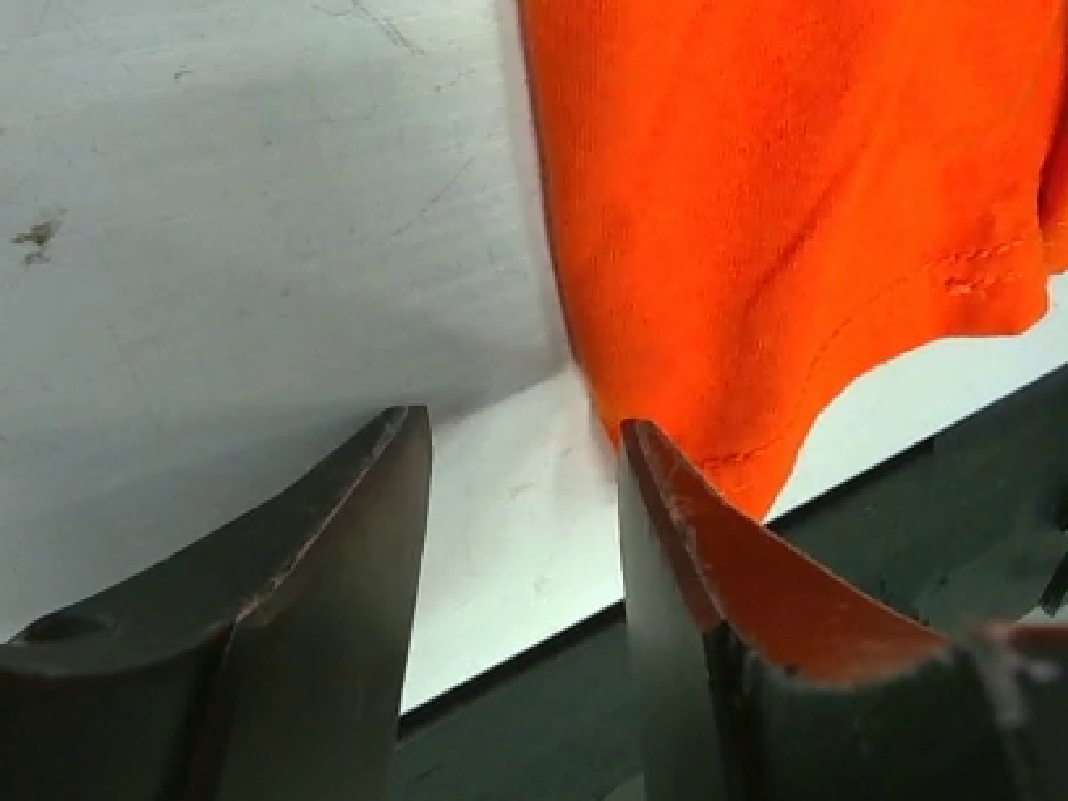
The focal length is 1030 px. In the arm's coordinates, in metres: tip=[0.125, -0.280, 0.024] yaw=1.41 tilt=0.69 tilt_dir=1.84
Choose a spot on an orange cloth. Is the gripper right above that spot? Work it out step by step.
Orange cloth: at (846, 24)
Spot straight below the gripper: (478, 400)
Error right in the picture ≈ 0.059 m
Error up in the picture ≈ 0.049 m
Picture right, in the arm's axes = (cos(yaw), sin(yaw)) = (cos(1.41), sin(1.41)) = (0.160, 0.987)
Picture up, in the arm's axes = (-sin(yaw), cos(yaw)) = (-0.987, 0.160)
Move = error right × picture right + error up × picture up = 0.059 × (0.160, 0.987) + 0.049 × (-0.987, 0.160) = (-0.039, 0.066) m
Goal = tip + move = (0.125, -0.280) + (-0.039, 0.066) = (0.086, -0.214) m
Distance to move = √((-0.039)² + 0.066²) = 0.077 m
Lined up (within 0.02 m)? 0.077 ≥ 0.02, so no
